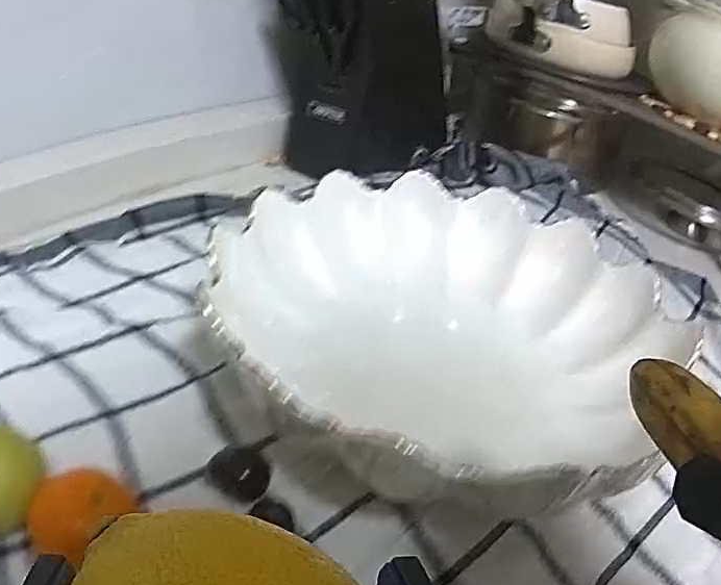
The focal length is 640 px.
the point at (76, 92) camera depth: 47.2 centimeters
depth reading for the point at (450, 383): 36.8 centimeters
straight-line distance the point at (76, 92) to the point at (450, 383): 36.9 centimeters
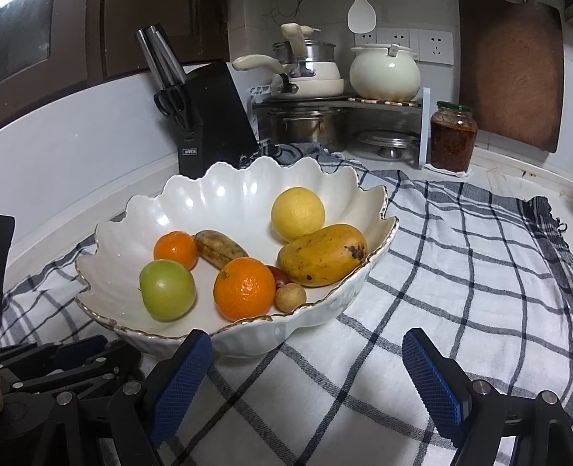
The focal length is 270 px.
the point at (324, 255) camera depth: 20.0 centimeters
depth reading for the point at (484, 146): 51.8 centimeters
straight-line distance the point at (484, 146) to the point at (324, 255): 61.1 centimeters
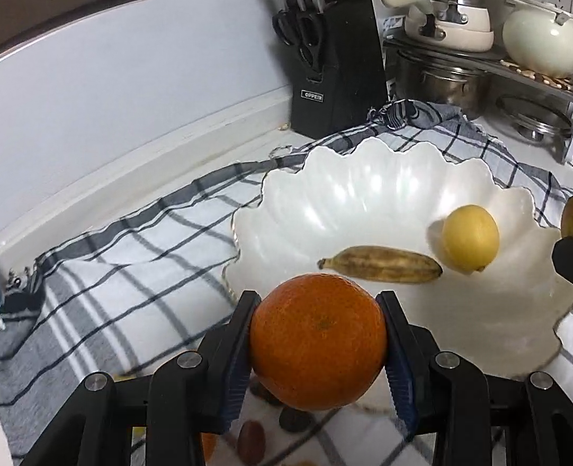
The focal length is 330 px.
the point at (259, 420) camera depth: 20.7 centimeters
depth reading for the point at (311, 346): 8.4 centimeters
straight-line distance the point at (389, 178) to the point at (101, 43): 36.9 centimeters
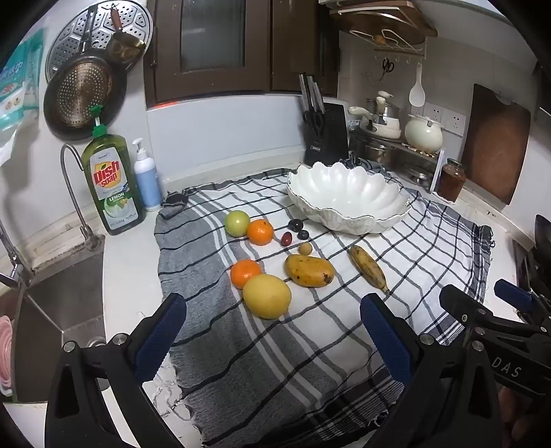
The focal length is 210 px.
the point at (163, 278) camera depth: 30.4 centimeters
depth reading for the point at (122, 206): 38.0 centimeters
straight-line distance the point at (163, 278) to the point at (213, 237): 12.8 centimeters
